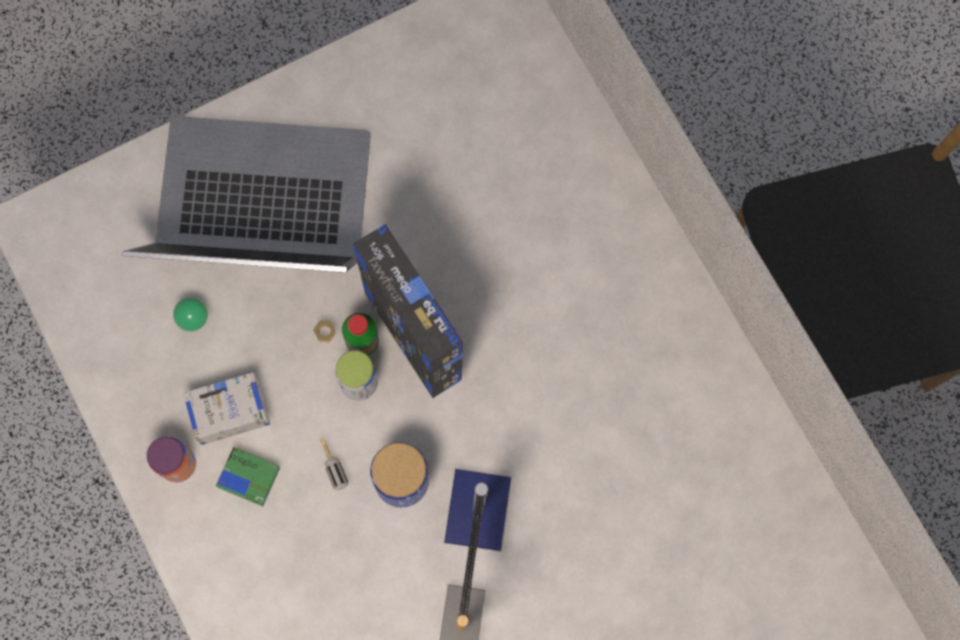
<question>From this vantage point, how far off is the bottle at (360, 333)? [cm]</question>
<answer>It's 224 cm away.</answer>
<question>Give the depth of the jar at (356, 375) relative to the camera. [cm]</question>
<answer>I'd say 222 cm.</answer>
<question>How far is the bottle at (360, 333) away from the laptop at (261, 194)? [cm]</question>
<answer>Roughly 33 cm.</answer>
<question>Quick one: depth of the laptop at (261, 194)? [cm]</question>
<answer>It's roughly 239 cm from the lens.</answer>
